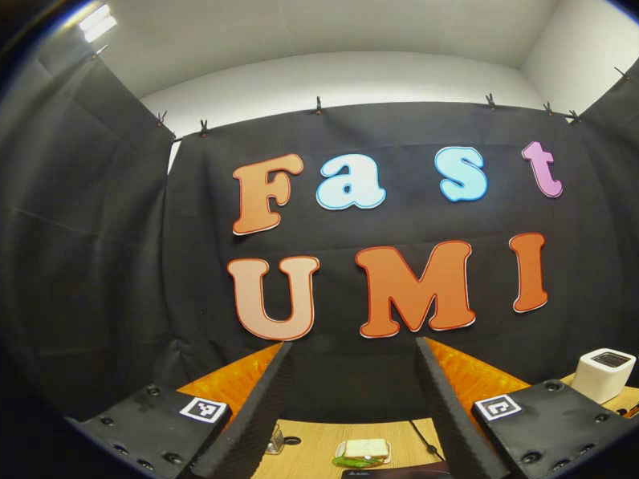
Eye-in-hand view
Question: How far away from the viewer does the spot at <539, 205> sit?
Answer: 25.6 inches

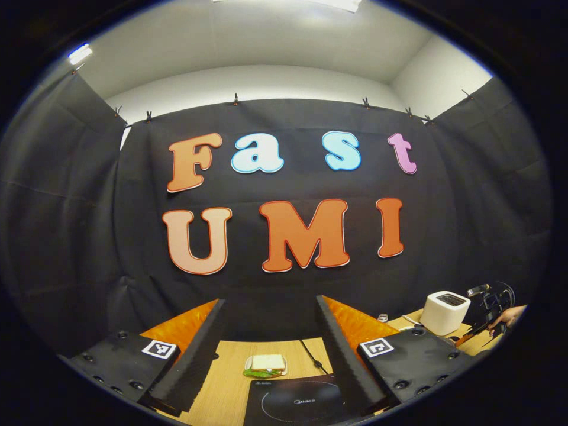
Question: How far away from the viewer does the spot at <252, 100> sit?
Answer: 36.0 inches

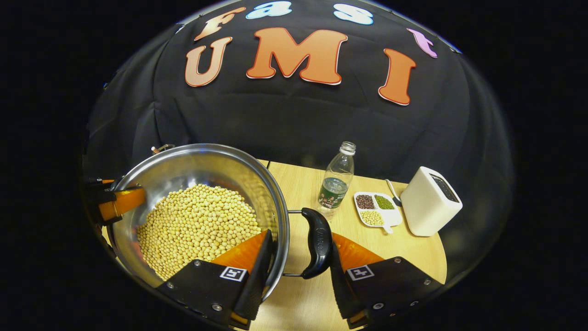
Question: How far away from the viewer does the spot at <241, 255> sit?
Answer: 3.4 inches

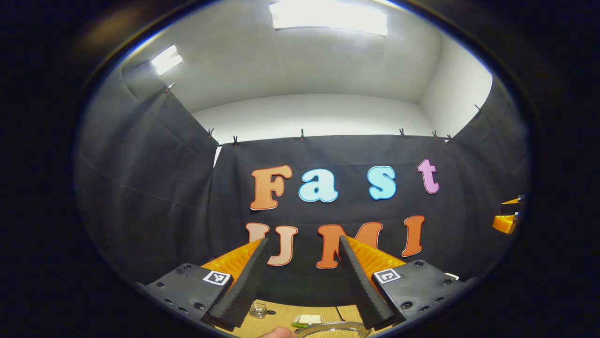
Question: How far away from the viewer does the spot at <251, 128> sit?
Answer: 83.3 inches

